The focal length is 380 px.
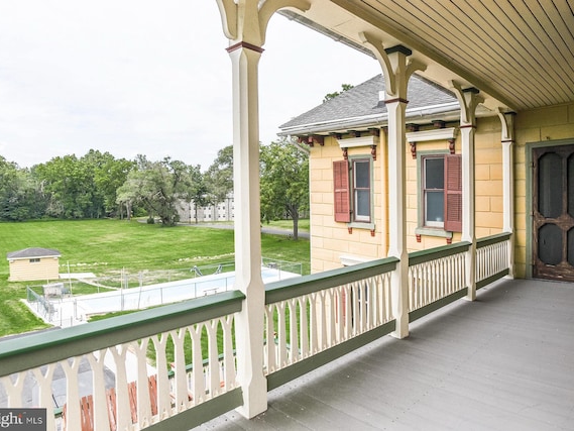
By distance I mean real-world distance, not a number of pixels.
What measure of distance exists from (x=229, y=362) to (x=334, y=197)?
5.85 meters

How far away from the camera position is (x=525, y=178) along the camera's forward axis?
6048mm

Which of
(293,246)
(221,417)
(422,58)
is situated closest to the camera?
(221,417)

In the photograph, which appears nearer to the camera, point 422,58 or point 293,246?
point 422,58

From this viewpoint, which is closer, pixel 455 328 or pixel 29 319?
pixel 29 319

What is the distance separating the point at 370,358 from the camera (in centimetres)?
323

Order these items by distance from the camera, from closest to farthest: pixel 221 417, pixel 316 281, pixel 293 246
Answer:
pixel 221 417
pixel 316 281
pixel 293 246

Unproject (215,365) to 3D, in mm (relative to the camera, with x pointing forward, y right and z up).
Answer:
(2252, -418, -883)

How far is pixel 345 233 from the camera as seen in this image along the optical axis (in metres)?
7.85

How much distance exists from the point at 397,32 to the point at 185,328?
9.57ft

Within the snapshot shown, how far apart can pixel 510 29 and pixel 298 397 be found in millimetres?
3382

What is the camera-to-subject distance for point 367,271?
336 cm

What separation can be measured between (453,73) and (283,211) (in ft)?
24.5

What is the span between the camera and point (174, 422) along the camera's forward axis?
2080 millimetres

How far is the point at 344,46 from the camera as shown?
3649 millimetres

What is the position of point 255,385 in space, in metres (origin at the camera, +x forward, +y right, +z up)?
(2.40, -0.19, -1.07)

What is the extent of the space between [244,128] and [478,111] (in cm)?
503

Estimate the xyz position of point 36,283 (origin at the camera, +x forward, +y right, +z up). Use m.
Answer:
(3.52, -2.26, -0.61)

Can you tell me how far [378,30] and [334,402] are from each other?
9.44 feet

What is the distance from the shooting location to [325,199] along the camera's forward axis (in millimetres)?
8148

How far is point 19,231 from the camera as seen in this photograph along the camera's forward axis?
285 cm

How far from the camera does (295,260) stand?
9.03 m
